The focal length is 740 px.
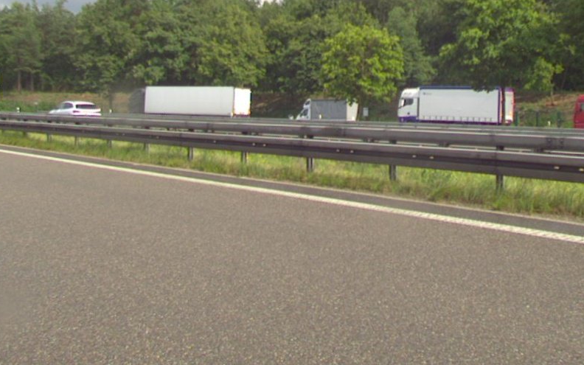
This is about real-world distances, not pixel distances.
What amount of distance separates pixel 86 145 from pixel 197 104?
192ft

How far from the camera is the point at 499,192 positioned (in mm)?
9471

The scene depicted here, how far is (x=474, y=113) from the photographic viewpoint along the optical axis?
5973cm

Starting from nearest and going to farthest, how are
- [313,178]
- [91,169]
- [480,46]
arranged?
[313,178]
[91,169]
[480,46]

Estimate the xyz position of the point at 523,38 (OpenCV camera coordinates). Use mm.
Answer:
(12684, -7617, 39181)

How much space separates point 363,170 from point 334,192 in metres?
2.70

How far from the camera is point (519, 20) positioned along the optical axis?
40.7 metres

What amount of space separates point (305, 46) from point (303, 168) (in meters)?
65.6

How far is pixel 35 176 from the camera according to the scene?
14.4 meters

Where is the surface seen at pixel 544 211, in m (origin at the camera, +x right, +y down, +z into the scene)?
(3.00, 0.33, 8.72)

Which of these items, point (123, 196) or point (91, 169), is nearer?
point (123, 196)

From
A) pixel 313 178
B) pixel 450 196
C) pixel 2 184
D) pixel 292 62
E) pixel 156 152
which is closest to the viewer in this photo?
pixel 450 196

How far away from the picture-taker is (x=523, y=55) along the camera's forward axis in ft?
129

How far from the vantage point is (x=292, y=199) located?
10380mm

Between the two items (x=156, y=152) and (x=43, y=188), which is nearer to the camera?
(x=43, y=188)

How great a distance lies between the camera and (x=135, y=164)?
16.5 meters

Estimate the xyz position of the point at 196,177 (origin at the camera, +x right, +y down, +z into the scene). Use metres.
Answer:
(-1.78, -0.11, 14.05)

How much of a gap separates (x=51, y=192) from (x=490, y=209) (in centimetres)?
670

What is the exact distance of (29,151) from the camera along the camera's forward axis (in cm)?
2113

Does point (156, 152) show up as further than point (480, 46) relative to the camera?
No

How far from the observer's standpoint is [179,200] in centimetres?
1060

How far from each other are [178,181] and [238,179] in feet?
3.46

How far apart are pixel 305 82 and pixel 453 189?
2692 inches
